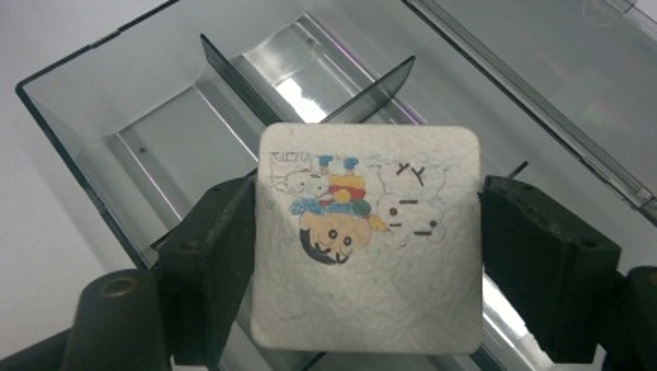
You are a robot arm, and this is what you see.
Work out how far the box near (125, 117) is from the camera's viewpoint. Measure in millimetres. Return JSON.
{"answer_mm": 171}
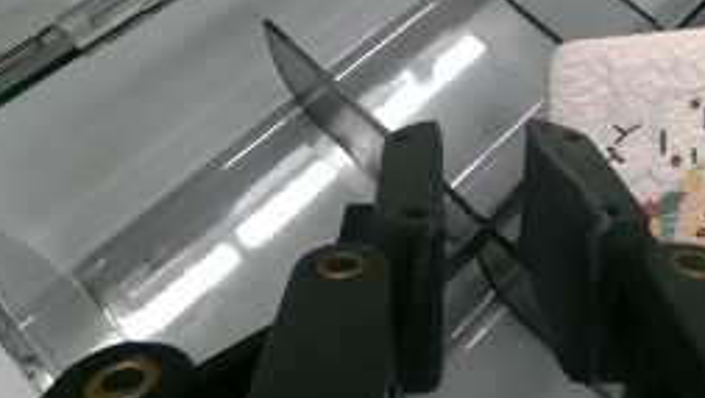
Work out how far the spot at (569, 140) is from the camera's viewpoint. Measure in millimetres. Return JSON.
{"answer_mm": 95}
